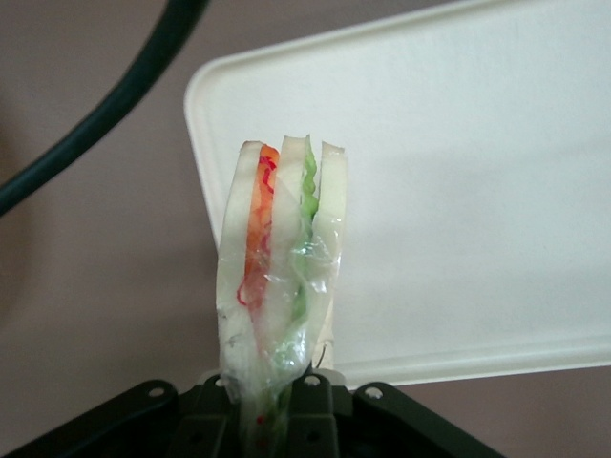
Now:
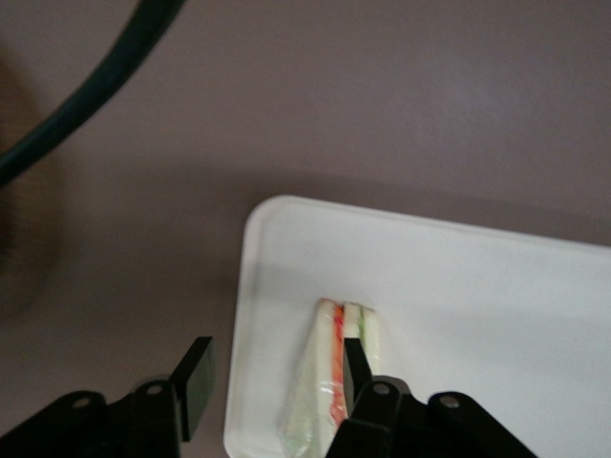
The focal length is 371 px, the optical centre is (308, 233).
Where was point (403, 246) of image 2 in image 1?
[350, 74]
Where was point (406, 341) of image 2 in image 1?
[395, 183]
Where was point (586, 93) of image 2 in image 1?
out of view
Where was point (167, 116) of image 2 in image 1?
[75, 37]
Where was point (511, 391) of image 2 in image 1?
[537, 199]
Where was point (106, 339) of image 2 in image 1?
[98, 299]
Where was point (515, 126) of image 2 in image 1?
out of view
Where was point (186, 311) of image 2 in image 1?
[162, 238]
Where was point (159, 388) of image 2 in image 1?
on the gripper
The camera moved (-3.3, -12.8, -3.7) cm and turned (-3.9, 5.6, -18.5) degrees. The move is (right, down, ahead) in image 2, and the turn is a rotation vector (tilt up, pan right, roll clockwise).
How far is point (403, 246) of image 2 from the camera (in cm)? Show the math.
Same point in image 1: (350, 74)
Lens distortion: small
Corrected for the turn = (350, 74) rotated by (3.9, -5.6, 18.5) degrees = (368, 62)
Shift in y = 62 − 246 = -184 px
Pixels from centre = 62 − 233 = -171 px
Depth = (focal length × move down − pixels from centre × move ahead) / shift = (371 × (-12.8) − (-171) × (-3.7)) / (-184) = (-4748.8 − 632.7) / (-184) = -5381.5 / (-184) = 29.2 cm
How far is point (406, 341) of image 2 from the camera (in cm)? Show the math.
Same point in image 1: (395, 183)
Lens distortion: small
Corrected for the turn = (395, 183) rotated by (3.9, -5.6, 18.5) degrees = (374, 183)
Shift in y = 183 − 341 = -158 px
Pixels from centre = 183 − 233 = -50 px
Depth = (focal length × move down − pixels from centre × move ahead) / shift = (371 × (-12.8) − (-50) × (-3.7)) / (-158) = (-4748.8 − 185) / (-158) = -4933.8 / (-158) = 31.2 cm
